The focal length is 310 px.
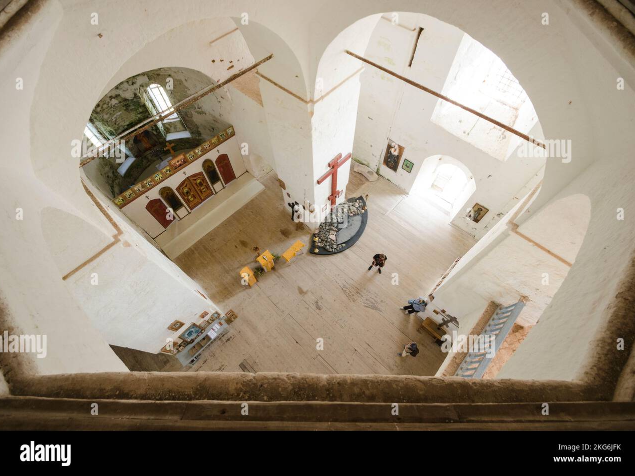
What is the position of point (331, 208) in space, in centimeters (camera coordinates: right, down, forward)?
(45, -91, 950)

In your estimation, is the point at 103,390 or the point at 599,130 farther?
the point at 599,130

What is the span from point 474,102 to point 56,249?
8.84 meters

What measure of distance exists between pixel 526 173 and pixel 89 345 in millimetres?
8159

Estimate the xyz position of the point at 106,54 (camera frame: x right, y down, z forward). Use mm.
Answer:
(-2389, -2088, 3490)

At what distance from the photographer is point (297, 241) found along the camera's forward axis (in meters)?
9.13

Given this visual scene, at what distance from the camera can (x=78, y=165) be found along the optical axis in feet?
12.1

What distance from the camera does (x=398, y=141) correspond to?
30.0 feet

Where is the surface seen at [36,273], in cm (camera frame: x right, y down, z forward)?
(-218, 27, 239)

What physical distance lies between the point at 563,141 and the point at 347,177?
19.1ft

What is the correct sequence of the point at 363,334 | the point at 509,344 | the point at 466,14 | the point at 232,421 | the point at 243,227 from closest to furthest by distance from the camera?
the point at 232,421 < the point at 466,14 < the point at 509,344 < the point at 363,334 < the point at 243,227

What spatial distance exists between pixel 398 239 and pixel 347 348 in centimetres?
361

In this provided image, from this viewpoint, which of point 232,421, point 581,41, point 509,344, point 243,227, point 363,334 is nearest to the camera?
point 232,421

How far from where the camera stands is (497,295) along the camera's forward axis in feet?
18.8

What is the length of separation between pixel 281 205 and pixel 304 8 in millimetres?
5919

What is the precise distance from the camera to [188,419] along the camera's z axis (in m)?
1.38

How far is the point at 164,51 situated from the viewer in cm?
631

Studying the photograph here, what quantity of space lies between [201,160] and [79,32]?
6171 mm

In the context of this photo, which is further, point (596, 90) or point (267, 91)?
point (267, 91)

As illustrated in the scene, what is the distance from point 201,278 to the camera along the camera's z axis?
8534 millimetres

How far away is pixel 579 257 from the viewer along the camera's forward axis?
251 centimetres

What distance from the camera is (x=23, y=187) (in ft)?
9.29

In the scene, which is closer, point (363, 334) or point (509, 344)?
point (509, 344)
